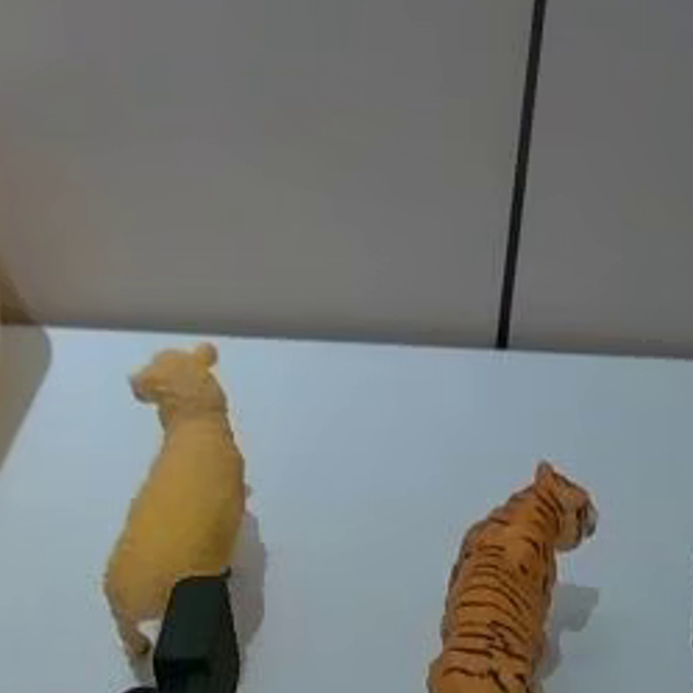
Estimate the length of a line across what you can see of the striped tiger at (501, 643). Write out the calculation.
Actual size: about 2.6 cm
Opposite edges: (441, 627), (546, 656)
Apparent size = sqrt((546 - 441)^2 + (656 - 627)^2) = 109 px
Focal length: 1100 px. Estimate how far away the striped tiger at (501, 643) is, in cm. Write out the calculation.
Depth = focal length * actual size / apparent size = 1100 * 2.6 / 109 = 26.2 cm
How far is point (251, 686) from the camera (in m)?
0.299
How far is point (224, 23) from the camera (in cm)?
36.9
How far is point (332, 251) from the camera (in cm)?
41.9
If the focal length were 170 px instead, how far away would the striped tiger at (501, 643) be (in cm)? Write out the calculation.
Depth = focal length * actual size / apparent size = 170 * 2.6 / 109 = 4.1 cm
